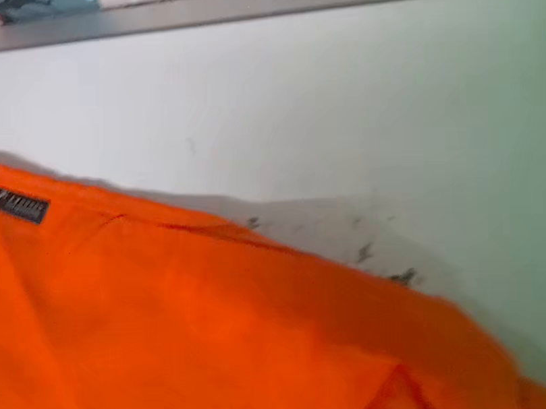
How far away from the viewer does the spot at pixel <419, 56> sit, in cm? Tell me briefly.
In camera coordinates, the spot at pixel <419, 56> has a depth of 25.0 cm.
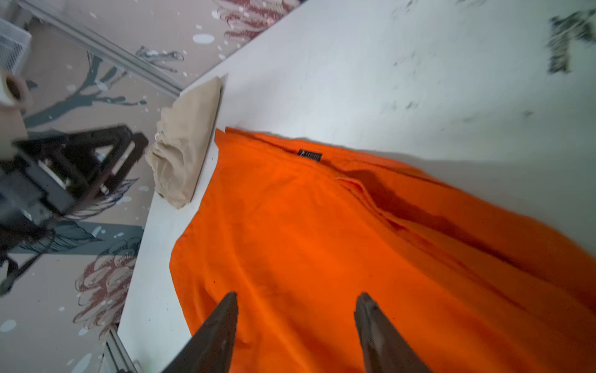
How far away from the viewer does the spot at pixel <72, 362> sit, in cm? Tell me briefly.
In camera coordinates, the spot at pixel <72, 362> has a depth of 55.8 cm.
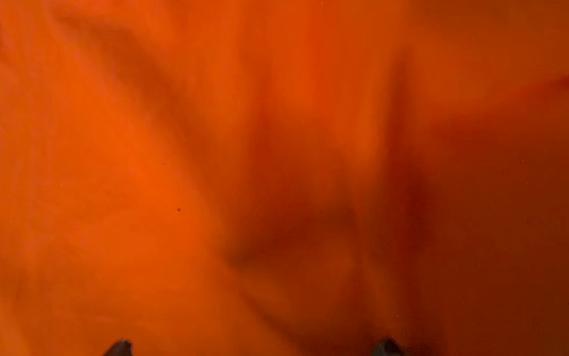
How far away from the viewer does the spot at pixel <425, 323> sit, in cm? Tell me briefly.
In camera coordinates, the spot at pixel <425, 323> has a depth of 10.3 cm.
